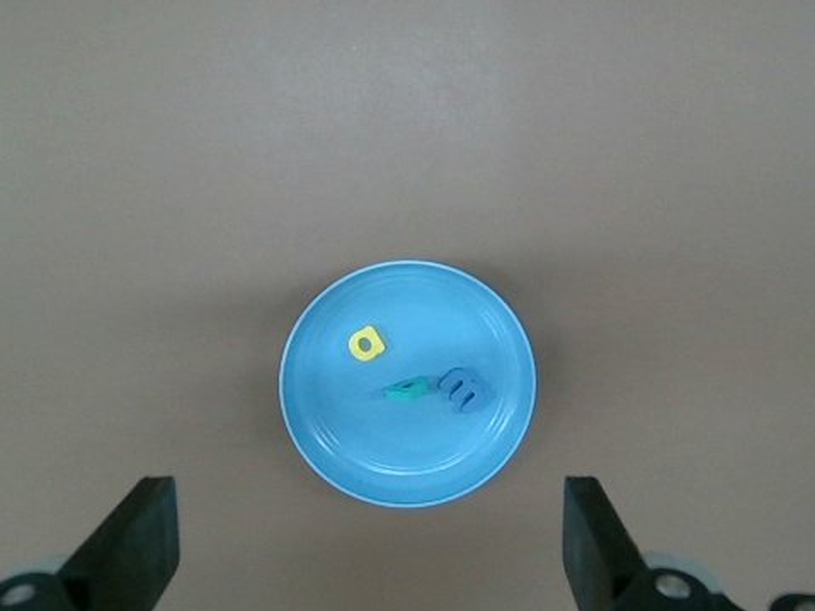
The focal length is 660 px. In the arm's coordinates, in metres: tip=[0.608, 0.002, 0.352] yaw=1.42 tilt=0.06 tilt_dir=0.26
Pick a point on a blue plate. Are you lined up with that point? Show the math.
Blue plate: at (395, 451)
Where the gripper would land: (390, 263)
Error right in the picture ≈ -0.001 m
Error up in the picture ≈ -0.156 m
Picture right, in the arm's axes = (cos(yaw), sin(yaw)) = (cos(1.42), sin(1.42)) = (0.150, 0.989)
Picture up, in the arm's axes = (-sin(yaw), cos(yaw)) = (-0.989, 0.150)
Move = error right × picture right + error up × picture up = -0.001 × (0.150, 0.989) + (-0.156) × (-0.989, 0.150) = (0.154, -0.024) m
Target = tip + move = (0.608, 0.002) + (0.154, -0.024) = (0.762, -0.022) m
Distance to move = √(0.154² + (-0.024)²) = 0.156 m
Lined up (within 0.02 m)? 0.156 ≥ 0.02, so no
